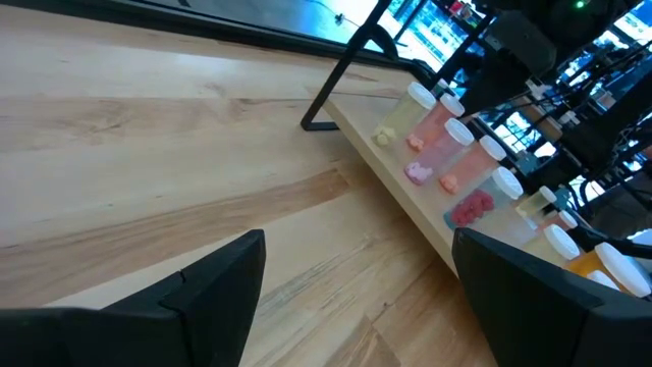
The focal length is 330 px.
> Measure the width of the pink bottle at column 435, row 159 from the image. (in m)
0.026
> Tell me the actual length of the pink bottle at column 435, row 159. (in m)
0.065
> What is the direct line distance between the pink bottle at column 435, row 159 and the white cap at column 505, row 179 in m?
0.059
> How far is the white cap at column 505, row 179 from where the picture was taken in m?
0.253
